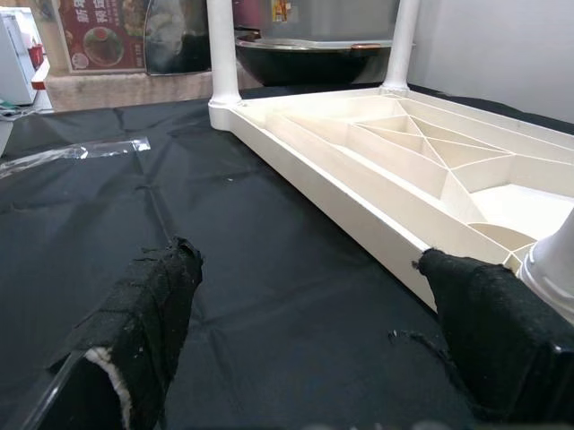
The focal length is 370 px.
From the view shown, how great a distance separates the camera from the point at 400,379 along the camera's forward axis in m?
0.192

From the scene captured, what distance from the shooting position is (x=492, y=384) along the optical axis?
7.4 centimetres

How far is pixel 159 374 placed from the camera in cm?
7.5

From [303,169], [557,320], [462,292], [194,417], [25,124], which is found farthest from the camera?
[25,124]

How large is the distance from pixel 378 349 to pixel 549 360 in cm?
15.9

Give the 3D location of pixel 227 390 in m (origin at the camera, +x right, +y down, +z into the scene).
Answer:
(-0.031, 0.091, 0.187)

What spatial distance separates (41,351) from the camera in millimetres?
207

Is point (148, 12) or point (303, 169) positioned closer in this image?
point (303, 169)

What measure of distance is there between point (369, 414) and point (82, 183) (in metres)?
0.358

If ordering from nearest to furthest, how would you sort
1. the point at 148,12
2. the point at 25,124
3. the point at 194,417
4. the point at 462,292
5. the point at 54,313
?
the point at 462,292
the point at 194,417
the point at 54,313
the point at 25,124
the point at 148,12

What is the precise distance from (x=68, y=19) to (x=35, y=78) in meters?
0.163

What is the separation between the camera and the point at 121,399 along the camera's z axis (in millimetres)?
64

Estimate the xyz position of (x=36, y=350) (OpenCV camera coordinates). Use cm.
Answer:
(-14.4, 7.8, 20.8)

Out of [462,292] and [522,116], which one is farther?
[522,116]

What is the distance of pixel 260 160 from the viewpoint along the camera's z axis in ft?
1.491

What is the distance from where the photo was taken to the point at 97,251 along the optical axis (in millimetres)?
286

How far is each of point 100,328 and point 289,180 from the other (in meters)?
0.342

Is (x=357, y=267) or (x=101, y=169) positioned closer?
(x=357, y=267)

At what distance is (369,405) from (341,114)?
492mm

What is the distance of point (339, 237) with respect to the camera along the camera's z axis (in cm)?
30.9

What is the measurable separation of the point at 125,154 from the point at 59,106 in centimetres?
58.7

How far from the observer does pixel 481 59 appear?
720mm

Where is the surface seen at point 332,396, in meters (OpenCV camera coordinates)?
(0.022, 0.093, 0.184)
